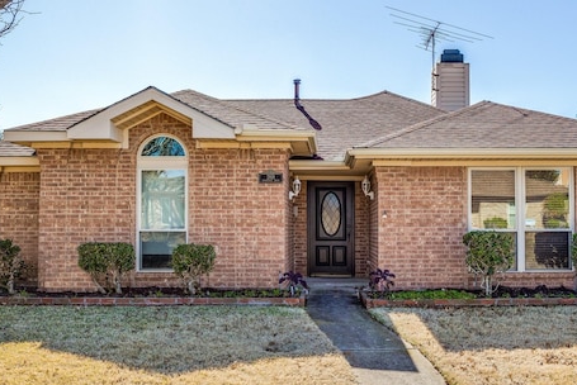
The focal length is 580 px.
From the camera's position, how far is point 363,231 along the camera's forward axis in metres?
12.6

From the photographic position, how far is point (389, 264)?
9989 mm

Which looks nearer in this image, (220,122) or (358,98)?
(220,122)

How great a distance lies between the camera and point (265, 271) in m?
9.98

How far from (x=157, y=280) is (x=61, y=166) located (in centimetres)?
258

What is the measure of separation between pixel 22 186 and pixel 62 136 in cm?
200

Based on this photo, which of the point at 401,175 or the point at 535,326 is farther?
the point at 401,175

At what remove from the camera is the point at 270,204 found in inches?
391

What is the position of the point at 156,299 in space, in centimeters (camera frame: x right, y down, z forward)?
(-205, 167, 926)

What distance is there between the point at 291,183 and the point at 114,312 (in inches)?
181

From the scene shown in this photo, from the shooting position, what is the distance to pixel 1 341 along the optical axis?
6963 mm

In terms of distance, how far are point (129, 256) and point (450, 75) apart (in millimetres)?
10500

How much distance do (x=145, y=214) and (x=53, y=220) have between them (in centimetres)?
154

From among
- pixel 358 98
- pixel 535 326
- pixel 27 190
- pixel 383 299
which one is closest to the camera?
pixel 535 326

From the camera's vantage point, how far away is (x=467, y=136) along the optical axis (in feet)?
32.8

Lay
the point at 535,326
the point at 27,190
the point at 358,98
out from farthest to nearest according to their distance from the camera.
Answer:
1. the point at 358,98
2. the point at 27,190
3. the point at 535,326

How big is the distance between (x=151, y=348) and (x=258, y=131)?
13.8 feet

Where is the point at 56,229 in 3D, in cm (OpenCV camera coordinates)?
(-398, 63, 1027)

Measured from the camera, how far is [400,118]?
554 inches

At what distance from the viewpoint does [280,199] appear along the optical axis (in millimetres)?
9883

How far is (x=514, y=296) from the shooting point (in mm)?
9228

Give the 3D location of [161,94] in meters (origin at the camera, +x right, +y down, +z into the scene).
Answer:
(-2.06, -1.61, 9.52)

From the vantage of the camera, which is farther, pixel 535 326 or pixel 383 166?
pixel 383 166
